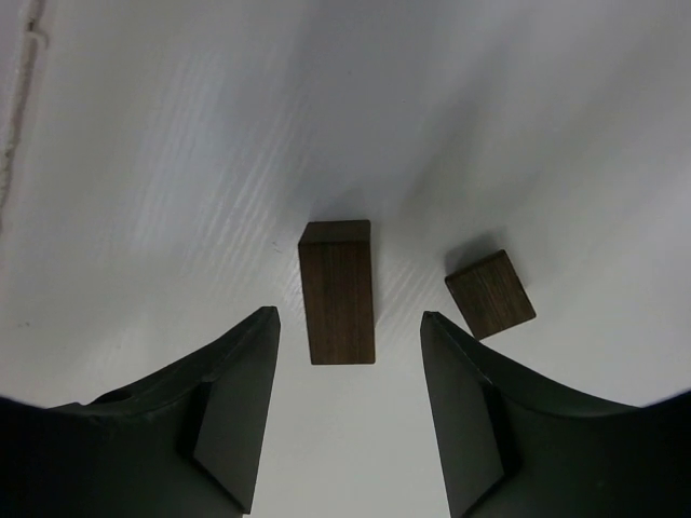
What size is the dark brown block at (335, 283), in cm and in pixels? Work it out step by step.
Actual size ≈ 6.3 cm
Opposite edges: (333, 222), (339, 364)
Size in pixels = √((339 - 333)² + (364 - 222)²) = 142 px
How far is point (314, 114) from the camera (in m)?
0.178
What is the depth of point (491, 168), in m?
0.184
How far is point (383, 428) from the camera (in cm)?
24.2
